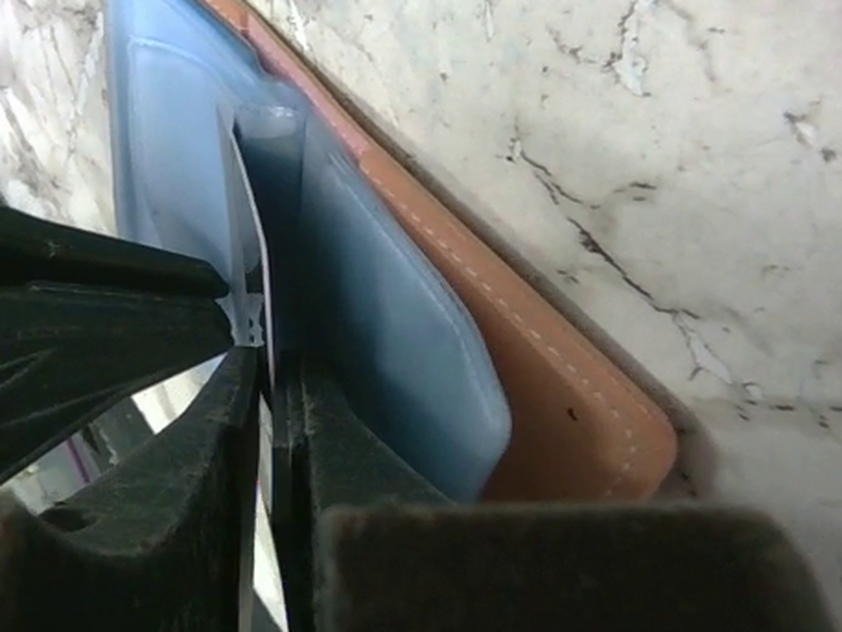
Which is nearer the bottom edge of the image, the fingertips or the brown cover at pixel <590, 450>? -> the brown cover at pixel <590, 450>
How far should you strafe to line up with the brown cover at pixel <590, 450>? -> right: 40 millimeters
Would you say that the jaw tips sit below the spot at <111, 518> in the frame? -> no
